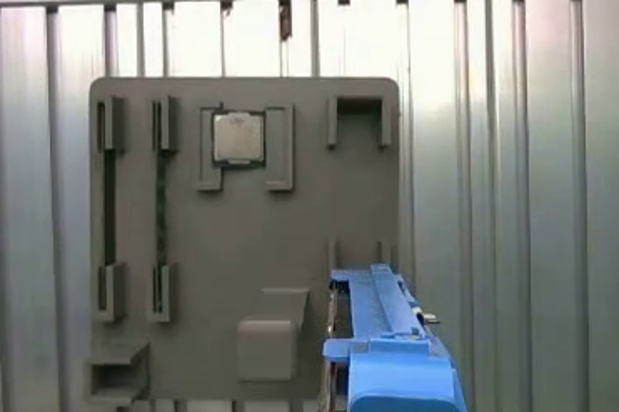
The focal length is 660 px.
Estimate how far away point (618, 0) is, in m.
0.452
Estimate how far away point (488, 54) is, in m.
0.453
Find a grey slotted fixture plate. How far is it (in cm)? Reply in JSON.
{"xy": [237, 189], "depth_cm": 44.4}
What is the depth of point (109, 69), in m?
0.452
